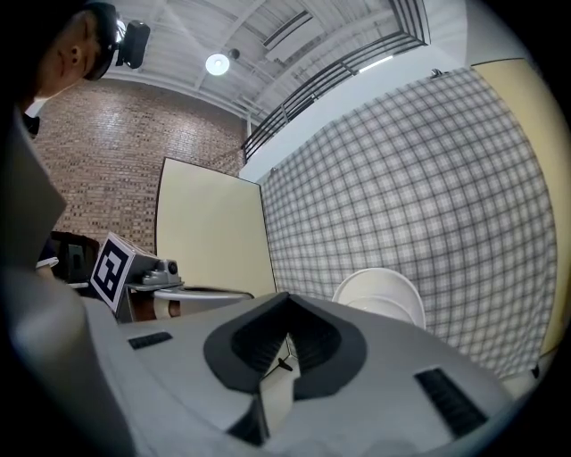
the spot at pixel (390, 241) z-depth (centimetres) = 48.8
the spot at pixel (335, 182) camera depth (centimetres) = 68.5
distance camera to the spot at pixel (337, 248) (centimetres) = 67.3
the spot at pixel (406, 203)/the spot at pixel (309, 241) closer to camera = spot at pixel (406, 203)
the spot at pixel (309, 241) ↔ the spot at pixel (406, 203) distance (centimetres) = 54.6
the spot at pixel (335, 182) to the spot at pixel (337, 248) dist (centimetres) = 35.5
more remote of the spot at pixel (383, 214) and the spot at pixel (292, 225) = spot at pixel (292, 225)
